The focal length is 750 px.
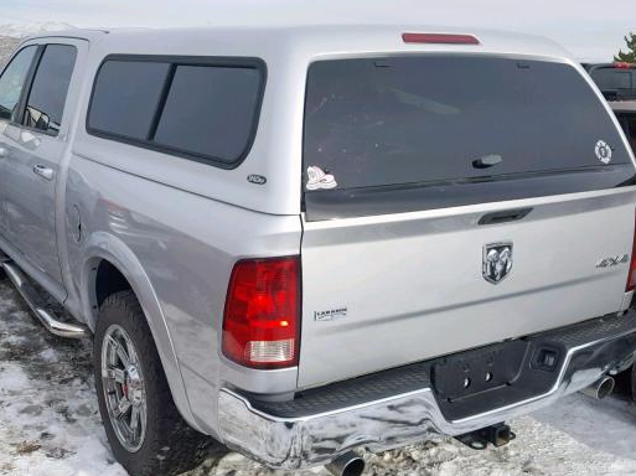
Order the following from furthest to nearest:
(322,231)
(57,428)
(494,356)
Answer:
(57,428), (494,356), (322,231)

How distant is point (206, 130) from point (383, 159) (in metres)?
0.70

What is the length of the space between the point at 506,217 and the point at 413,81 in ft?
1.99

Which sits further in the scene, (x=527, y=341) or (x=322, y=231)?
(x=527, y=341)

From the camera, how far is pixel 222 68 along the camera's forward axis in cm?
286

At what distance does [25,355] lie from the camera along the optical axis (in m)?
4.72

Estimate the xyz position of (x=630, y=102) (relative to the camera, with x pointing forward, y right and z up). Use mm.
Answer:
(4368, 1802, 783)

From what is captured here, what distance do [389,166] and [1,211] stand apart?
3272 mm

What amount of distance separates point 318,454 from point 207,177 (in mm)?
1043

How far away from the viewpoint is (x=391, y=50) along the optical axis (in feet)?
8.96

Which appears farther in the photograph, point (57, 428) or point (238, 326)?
point (57, 428)

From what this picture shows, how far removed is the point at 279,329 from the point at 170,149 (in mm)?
1032

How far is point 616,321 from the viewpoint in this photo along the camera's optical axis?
3.28 metres

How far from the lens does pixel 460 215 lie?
2619 millimetres

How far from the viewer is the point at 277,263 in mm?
2331

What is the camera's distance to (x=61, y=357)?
4696 millimetres

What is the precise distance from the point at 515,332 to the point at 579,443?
115 cm

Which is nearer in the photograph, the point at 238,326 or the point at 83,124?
the point at 238,326

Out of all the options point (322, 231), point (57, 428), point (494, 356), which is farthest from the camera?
point (57, 428)

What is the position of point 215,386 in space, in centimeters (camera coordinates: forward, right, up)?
(259, -36, -51)

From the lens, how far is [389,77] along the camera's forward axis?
8.93 ft

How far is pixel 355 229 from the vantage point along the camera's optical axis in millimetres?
2415

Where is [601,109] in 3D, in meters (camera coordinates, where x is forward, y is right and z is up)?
(3.33, 1.25, 0.56)
